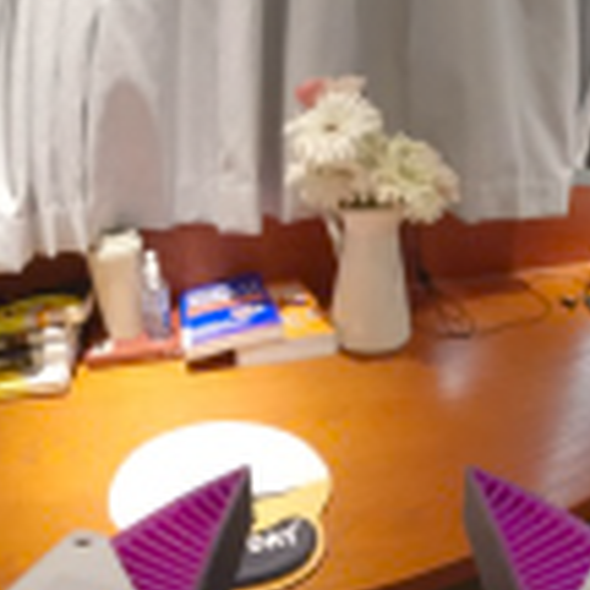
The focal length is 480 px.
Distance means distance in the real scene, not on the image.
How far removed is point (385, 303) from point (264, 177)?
271 mm

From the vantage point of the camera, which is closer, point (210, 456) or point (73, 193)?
point (210, 456)

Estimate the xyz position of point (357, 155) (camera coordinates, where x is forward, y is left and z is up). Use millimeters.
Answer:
(559, -74, 169)

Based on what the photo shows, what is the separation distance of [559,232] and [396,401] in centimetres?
70.9

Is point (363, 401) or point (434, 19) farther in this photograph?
point (434, 19)

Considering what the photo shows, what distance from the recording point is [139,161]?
0.68 metres

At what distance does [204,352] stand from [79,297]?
0.773ft

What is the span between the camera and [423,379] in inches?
25.37

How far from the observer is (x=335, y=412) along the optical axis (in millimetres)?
586

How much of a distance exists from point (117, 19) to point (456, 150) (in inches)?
22.57

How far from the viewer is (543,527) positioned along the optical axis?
101 millimetres

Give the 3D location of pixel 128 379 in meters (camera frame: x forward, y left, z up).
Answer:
(0.670, 0.248, -0.124)

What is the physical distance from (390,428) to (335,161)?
328mm

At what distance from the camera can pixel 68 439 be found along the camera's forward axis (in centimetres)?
53.7

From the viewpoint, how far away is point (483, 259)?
3.233ft

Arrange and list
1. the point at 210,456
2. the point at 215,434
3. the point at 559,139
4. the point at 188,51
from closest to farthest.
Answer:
the point at 210,456 → the point at 215,434 → the point at 188,51 → the point at 559,139

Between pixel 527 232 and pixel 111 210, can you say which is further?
pixel 527 232

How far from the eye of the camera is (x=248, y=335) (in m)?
0.68

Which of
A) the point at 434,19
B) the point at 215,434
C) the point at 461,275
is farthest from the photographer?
the point at 461,275

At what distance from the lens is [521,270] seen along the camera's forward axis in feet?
3.35

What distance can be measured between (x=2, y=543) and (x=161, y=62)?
0.65 m

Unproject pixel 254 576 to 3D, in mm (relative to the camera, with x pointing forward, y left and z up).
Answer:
(349, 40, -234)

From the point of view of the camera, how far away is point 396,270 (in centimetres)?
70.0
